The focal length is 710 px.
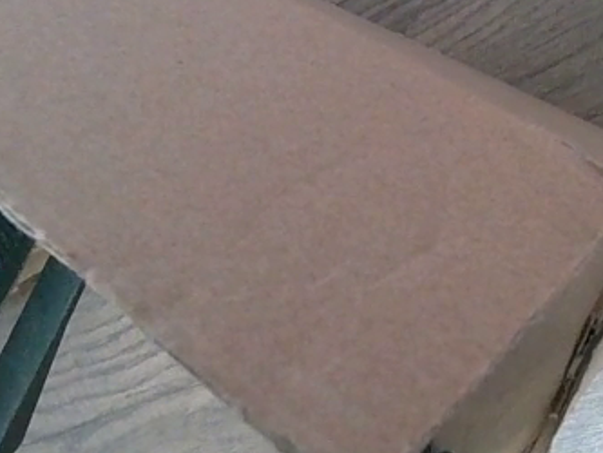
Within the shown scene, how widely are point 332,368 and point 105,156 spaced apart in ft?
0.131

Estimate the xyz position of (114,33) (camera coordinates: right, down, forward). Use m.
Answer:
(-0.027, -0.028, 0.107)

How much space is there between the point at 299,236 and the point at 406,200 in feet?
0.049

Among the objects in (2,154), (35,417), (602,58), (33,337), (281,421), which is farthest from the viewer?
(35,417)

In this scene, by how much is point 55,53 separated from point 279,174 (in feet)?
0.125

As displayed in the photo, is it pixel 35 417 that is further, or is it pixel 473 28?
pixel 35 417

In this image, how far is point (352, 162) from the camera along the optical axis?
9.3 centimetres

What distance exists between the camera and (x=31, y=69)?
0.334 feet

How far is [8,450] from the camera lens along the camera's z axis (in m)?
0.206

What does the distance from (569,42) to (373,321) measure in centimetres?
22.0

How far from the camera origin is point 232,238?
3.34 inches

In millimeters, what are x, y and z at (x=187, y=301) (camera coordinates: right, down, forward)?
(-12, 8, 79)

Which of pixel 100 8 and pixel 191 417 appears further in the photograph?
pixel 191 417

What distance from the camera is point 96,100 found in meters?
0.098

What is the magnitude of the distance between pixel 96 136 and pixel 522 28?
0.722 ft

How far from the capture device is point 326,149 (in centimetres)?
9.5

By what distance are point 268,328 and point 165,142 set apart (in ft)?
0.099

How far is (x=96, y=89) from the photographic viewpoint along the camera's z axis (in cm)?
10.0

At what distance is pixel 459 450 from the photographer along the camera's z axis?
86mm

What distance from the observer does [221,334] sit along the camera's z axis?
7.7cm

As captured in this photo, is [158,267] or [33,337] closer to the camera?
[158,267]

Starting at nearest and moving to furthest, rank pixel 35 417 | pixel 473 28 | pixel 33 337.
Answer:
pixel 33 337 → pixel 473 28 → pixel 35 417

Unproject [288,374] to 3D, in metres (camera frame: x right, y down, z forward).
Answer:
(-0.001, 0.016, 0.075)
